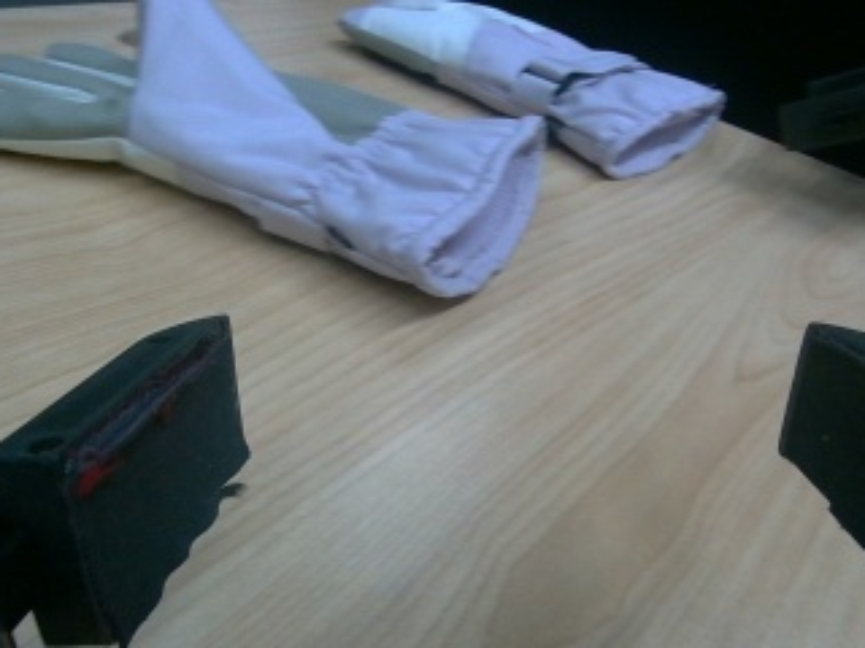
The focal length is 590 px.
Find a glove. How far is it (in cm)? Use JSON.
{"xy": [396, 187], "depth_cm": 19.8}
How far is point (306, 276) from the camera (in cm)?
20.4
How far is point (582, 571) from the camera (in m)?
0.14
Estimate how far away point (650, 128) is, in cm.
28.8
